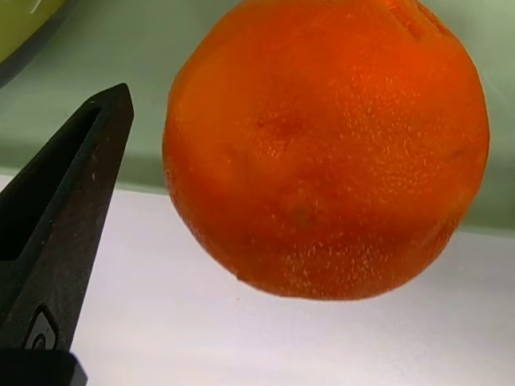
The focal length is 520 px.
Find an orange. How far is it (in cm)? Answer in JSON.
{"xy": [327, 138], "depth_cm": 9.4}
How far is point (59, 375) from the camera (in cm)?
6.1
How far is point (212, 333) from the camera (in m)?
0.20
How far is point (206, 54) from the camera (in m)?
0.10
